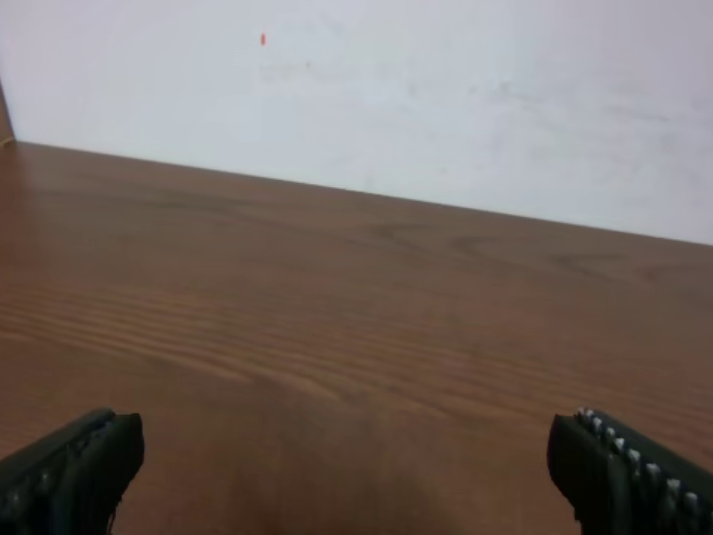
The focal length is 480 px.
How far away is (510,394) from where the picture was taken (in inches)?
13.46

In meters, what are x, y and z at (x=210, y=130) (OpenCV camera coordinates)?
(-0.184, -0.173, 0.603)

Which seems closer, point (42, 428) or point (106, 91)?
point (42, 428)

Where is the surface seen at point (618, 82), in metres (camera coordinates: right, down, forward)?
(0.281, -0.199, 0.518)

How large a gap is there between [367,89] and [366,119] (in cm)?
3.4

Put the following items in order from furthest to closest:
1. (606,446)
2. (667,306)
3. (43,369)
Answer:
(667,306) > (43,369) > (606,446)

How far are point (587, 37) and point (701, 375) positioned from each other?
34.7 centimetres

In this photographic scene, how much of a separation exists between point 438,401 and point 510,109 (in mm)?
365

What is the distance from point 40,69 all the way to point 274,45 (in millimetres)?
304

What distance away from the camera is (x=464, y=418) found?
31.8 centimetres

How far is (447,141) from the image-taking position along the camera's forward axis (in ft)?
1.876

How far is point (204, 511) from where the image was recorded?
9.66 inches

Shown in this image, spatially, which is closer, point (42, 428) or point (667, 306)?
point (42, 428)

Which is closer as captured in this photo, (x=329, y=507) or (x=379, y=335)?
(x=329, y=507)

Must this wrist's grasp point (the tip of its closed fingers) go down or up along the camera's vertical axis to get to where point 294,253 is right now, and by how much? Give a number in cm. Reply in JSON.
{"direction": "up", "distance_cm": 4.8}

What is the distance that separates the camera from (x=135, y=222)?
1.616ft

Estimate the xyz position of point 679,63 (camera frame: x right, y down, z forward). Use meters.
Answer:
(0.336, -0.213, 0.503)

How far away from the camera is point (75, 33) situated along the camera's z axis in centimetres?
56.4

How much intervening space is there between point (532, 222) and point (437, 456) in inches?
15.21

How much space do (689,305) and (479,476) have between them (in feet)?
1.076

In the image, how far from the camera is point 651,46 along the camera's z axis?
499 millimetres

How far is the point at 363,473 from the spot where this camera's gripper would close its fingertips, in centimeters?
19.9

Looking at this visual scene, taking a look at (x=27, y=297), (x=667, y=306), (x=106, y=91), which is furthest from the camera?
(x=106, y=91)

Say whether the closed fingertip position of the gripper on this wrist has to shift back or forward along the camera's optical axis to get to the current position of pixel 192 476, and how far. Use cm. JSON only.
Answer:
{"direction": "forward", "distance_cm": 16.6}

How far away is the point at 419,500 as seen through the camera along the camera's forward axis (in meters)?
0.265

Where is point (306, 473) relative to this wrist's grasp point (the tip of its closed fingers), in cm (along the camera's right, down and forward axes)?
(-2.6, 8.2, 17.6)

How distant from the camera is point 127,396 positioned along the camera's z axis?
11.92 inches
